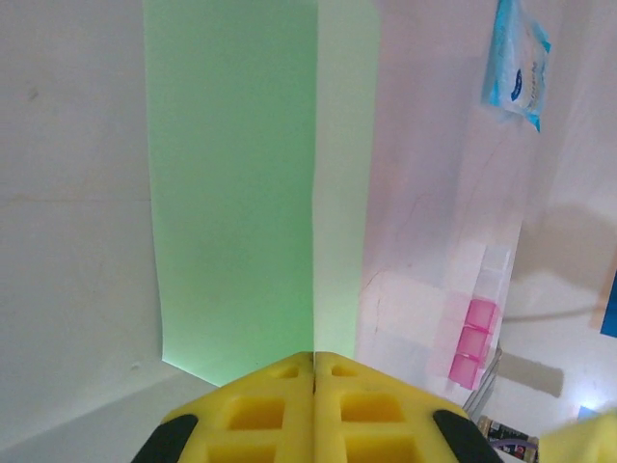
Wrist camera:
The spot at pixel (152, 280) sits 94 millimeters from the camera.
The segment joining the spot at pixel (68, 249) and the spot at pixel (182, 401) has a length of 57 millimeters.
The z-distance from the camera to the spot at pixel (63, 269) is 77 millimeters.
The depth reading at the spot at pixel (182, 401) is 109 millimeters.
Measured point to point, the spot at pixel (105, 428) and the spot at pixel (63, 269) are 43 millimeters apart.
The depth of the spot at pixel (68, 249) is 78 millimeters.
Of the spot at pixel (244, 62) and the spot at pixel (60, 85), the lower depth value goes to the spot at pixel (60, 85).
